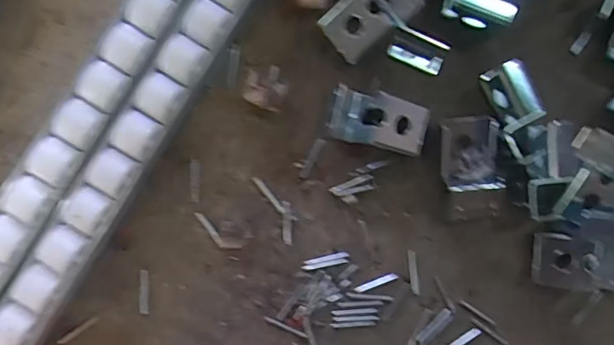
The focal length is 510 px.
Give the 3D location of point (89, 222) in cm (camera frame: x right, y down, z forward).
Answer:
(-17.0, 3.9, 40.1)

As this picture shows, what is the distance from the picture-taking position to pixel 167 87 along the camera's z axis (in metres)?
0.414

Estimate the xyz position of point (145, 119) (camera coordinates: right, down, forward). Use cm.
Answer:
(-13.0, -4.2, 41.4)

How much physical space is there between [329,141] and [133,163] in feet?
0.540

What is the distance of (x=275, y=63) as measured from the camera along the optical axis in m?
0.456

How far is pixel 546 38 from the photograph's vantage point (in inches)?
18.45

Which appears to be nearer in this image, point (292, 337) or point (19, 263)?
point (19, 263)

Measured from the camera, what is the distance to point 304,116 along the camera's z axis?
0.454 meters

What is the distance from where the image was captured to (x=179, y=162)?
1.455 ft

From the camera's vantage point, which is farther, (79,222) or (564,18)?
(564,18)

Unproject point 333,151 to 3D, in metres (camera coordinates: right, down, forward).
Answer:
(0.023, -0.018, 0.453)

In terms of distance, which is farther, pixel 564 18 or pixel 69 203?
pixel 564 18

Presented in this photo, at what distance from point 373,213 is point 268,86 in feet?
0.472

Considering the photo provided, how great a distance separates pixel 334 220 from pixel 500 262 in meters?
0.152

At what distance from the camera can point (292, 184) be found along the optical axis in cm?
44.9

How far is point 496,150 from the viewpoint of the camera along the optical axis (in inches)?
16.93

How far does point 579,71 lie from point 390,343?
11.65 inches

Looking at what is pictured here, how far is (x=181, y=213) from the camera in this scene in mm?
444

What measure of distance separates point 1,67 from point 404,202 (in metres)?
0.368

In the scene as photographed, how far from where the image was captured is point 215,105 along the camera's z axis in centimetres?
44.9

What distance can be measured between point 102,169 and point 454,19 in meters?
0.320
